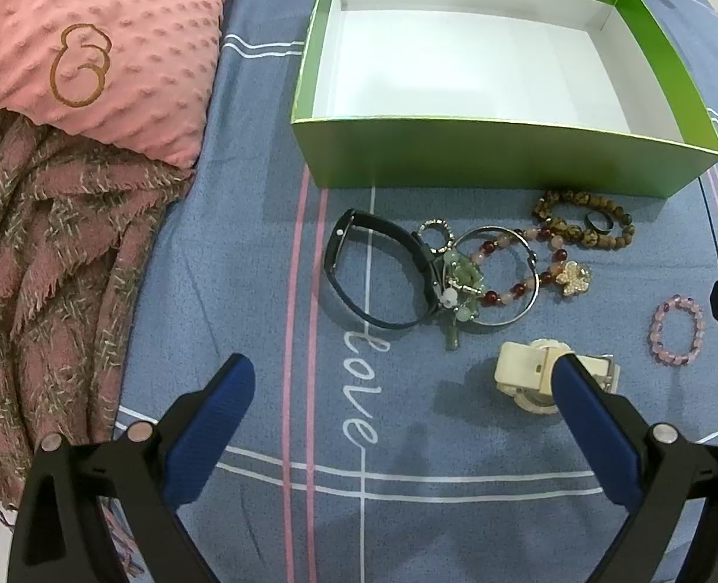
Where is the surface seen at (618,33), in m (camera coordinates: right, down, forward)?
(0.239, -0.240, 0.213)

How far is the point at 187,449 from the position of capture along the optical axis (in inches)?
2.86

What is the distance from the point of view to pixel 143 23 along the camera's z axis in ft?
0.555

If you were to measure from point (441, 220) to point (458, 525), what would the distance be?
0.619 ft

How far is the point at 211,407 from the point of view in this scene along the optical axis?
0.086 m

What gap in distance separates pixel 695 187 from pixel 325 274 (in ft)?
1.027

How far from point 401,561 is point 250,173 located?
271 millimetres

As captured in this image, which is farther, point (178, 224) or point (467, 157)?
point (178, 224)

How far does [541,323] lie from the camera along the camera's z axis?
20.0cm

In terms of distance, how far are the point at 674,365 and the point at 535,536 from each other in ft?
0.497

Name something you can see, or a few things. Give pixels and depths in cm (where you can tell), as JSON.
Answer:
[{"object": "thin silver bangle", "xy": [495, 279]}, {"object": "gold butterfly charm", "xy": [569, 279], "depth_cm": 19.2}, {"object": "black strap watch", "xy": [375, 279], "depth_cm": 21.4}, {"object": "cream plastic watch", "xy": [526, 377], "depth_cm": 14.3}]

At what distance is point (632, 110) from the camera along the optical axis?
0.217 metres

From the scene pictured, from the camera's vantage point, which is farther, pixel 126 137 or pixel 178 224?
pixel 178 224

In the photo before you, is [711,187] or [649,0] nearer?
[711,187]

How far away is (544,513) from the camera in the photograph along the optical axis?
17.5cm

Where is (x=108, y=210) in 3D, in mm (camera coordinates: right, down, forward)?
(-177, -51, 207)

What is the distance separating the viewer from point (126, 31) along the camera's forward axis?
0.160 meters

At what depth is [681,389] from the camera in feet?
0.583
